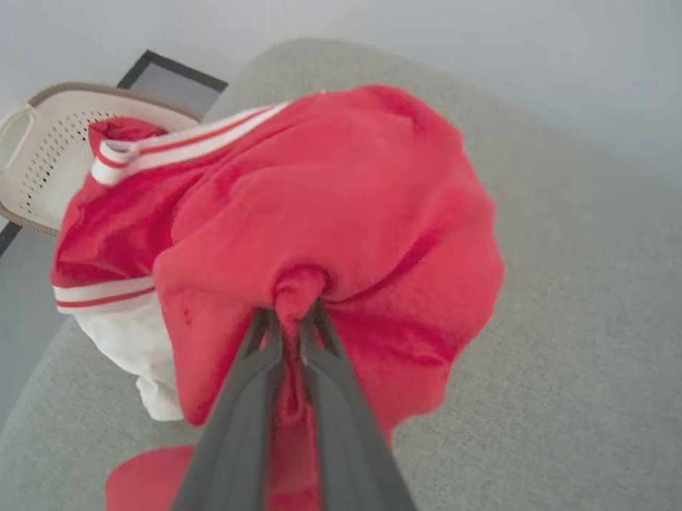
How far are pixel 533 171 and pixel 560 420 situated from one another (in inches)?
6.53

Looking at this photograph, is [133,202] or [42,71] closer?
[133,202]

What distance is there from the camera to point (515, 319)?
0.228 metres

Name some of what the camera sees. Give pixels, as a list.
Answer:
- cream perforated basket (49, 150)
- garment (339, 213)

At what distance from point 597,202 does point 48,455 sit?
15.48 inches

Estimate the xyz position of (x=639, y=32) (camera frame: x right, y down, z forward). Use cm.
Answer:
(28.1, -21.0, 33.7)

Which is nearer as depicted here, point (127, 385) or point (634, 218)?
point (127, 385)

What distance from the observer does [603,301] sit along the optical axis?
0.788ft

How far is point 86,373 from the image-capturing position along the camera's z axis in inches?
7.39

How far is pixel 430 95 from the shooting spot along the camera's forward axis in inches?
11.03

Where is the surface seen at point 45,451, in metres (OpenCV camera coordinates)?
(-0.170, 0.114, 0.177)

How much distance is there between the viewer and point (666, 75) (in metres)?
0.359

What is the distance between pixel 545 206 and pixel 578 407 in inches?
5.09

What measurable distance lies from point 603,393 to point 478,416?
79mm

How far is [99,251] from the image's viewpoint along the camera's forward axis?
0.167m

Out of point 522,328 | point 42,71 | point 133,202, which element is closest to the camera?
point 133,202

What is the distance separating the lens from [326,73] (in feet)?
0.927

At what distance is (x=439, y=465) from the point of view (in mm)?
202
